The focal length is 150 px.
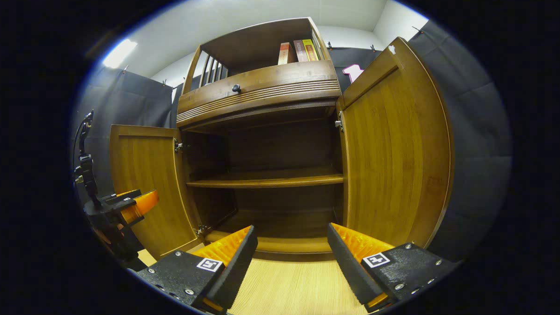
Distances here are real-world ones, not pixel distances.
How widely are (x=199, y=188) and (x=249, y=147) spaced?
37.2 cm

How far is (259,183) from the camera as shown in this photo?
1.402 feet

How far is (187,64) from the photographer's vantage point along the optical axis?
1.018 m

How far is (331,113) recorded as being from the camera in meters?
0.491

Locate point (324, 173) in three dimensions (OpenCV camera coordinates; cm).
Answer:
(15.1, 6.1, 48.5)

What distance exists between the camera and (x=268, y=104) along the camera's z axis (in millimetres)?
394

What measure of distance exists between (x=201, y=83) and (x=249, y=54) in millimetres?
375

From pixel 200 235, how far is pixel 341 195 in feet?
1.905

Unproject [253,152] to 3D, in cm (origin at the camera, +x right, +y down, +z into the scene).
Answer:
(-14.6, -2.9, 80.3)

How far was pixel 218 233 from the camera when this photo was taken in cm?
54.7

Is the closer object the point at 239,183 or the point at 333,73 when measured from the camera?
the point at 333,73

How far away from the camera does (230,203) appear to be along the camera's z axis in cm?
77.4

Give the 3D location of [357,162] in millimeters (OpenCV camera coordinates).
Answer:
(157, 11, 272)

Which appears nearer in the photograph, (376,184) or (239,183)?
(376,184)

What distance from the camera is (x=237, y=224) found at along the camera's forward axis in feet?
2.152

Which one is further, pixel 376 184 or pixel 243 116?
pixel 243 116

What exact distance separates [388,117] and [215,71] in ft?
3.140

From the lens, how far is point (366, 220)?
0.719 feet

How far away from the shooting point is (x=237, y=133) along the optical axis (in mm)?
810

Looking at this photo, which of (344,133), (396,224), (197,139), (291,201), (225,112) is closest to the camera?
(396,224)

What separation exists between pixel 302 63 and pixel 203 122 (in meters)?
0.387

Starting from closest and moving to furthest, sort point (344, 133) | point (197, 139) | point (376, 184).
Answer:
point (376, 184) → point (344, 133) → point (197, 139)

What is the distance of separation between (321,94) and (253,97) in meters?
0.196
